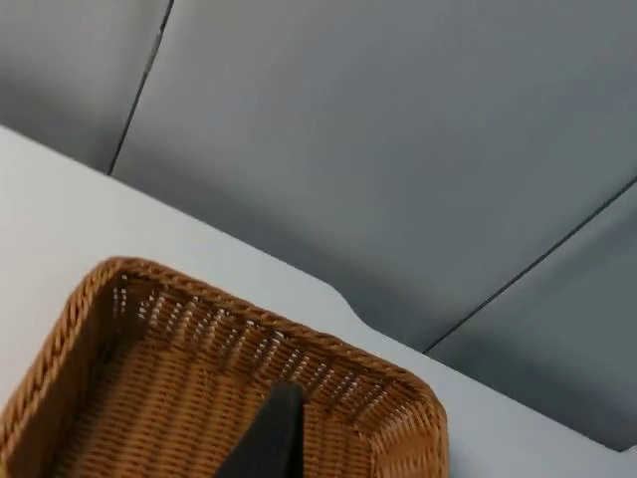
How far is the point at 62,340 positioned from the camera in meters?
0.355

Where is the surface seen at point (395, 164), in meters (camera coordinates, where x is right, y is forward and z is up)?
(0.068, 0.562, 0.079)

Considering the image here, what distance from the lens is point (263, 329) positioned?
17.41 inches

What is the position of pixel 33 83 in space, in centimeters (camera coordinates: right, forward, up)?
(-27.5, 58.7, 15.9)

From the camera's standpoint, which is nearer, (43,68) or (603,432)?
(43,68)

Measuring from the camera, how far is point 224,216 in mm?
648

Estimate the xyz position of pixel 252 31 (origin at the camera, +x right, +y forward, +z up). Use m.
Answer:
(-0.057, 0.502, 0.179)

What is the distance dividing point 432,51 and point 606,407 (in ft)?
1.617

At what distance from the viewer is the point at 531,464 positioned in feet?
1.985

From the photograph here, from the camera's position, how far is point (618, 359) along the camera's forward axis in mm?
673

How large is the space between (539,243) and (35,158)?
0.459 meters

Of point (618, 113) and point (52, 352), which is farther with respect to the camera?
point (618, 113)

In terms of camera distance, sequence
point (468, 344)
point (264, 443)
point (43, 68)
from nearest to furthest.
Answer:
point (264, 443)
point (43, 68)
point (468, 344)

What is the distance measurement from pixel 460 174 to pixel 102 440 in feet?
1.195

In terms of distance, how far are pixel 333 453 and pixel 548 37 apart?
35.2 centimetres

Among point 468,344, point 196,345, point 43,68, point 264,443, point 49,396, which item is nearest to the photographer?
point 264,443

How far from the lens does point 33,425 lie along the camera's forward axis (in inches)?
12.74

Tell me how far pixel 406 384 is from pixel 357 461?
0.236ft

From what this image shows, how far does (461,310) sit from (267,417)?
0.599 meters

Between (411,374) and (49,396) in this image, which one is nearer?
(49,396)

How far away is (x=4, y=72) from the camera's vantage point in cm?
58.4

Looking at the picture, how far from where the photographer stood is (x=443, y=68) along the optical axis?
1.612ft

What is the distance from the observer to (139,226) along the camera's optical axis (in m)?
0.524
